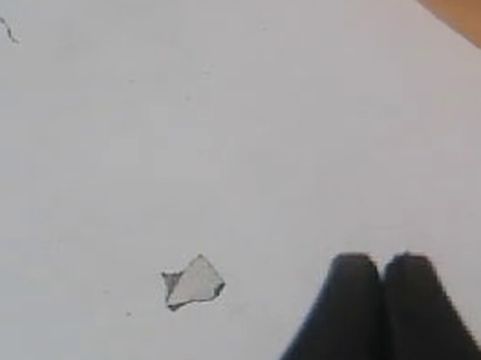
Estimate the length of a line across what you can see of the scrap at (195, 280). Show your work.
Actual size: about 2.0 cm
Edge pixels: (165, 289), (220, 274)
Size in pixels = sqrt((220 - 165)^2 + (289 - 274)^2) = 57 px
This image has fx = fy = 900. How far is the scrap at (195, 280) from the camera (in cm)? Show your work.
Distance = focal length * actual size / size in pixels = 900 * 2.0 / 57 = 31.6 cm
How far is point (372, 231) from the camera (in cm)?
33.4
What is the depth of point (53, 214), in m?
0.355
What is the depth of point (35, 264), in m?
0.334
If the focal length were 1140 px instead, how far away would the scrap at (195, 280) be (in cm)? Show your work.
Distance = focal length * actual size / size in pixels = 1140 * 2.0 / 57 = 40.0 cm
